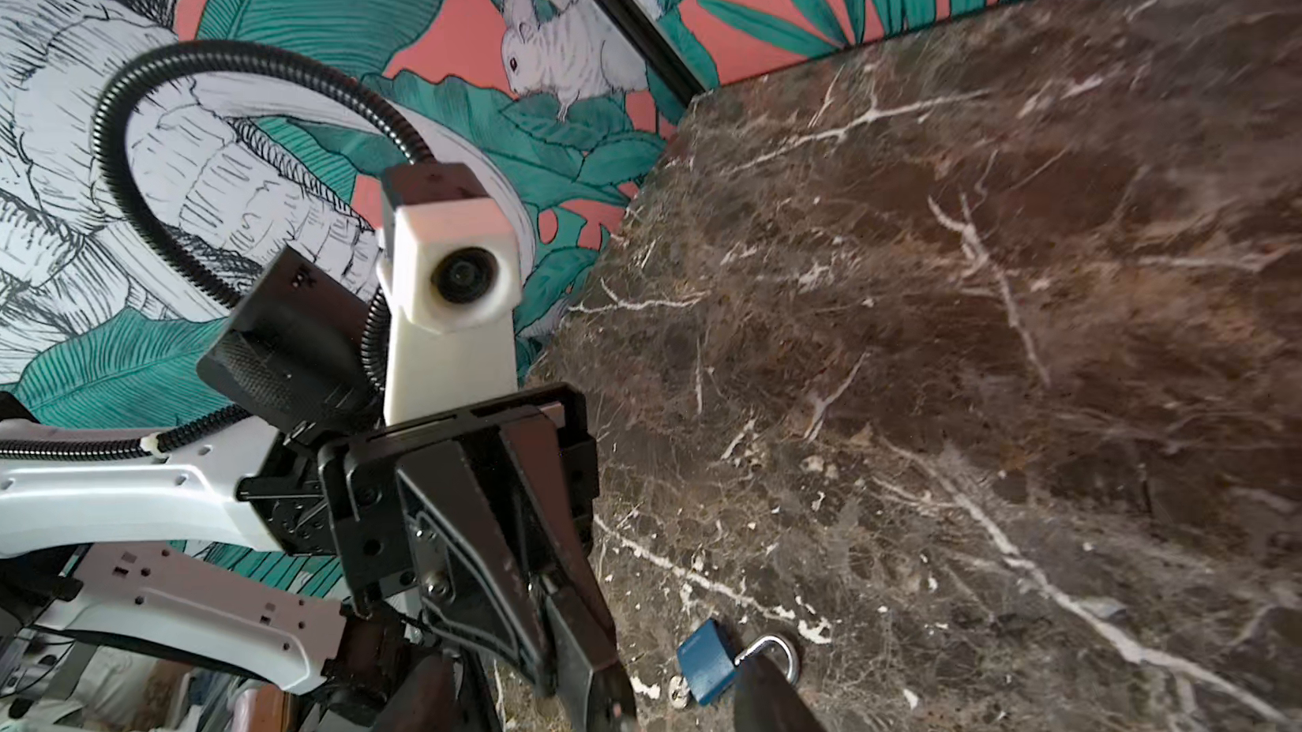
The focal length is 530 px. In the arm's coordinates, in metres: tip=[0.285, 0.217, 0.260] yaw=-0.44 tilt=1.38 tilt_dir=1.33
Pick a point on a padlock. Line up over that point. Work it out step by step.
Padlock: pixel (708, 663)
Going straight down, the gripper lands: below the picture
Offset right in the picture ≈ -0.124 m
Offset up in the picture ≈ 0.099 m
Picture right, in the arm's axes = (cos(yaw), sin(yaw)) = (cos(-0.44), sin(-0.44)) = (0.905, -0.426)
Picture up, in the arm's axes = (-sin(yaw), cos(yaw)) = (0.426, 0.905)
Move = offset right · picture right + offset up · picture up = -0.124 · (0.905, -0.426) + 0.099 · (0.426, 0.905) = (-0.070, 0.142) m
Goal = tip + move = (0.285, 0.217) + (-0.070, 0.142) = (0.215, 0.359) m
Distance to move = √((-0.070)² + 0.142²) = 0.158 m
Lined up already (within 0.02 m)? 0.158 ≥ 0.02, so no
